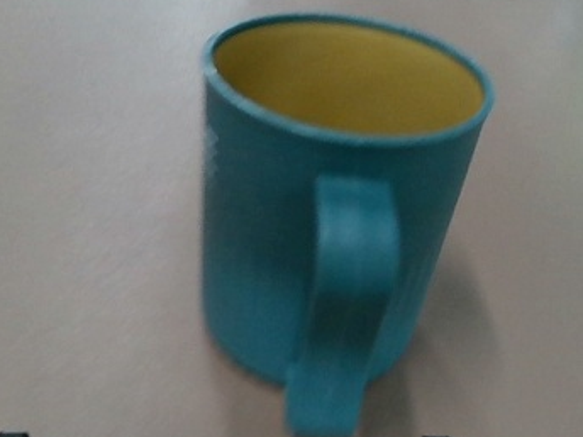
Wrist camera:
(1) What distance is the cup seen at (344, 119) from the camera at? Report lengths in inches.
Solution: 8.9 inches.
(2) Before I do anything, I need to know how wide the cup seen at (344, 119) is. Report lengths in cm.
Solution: 7.0 centimetres.
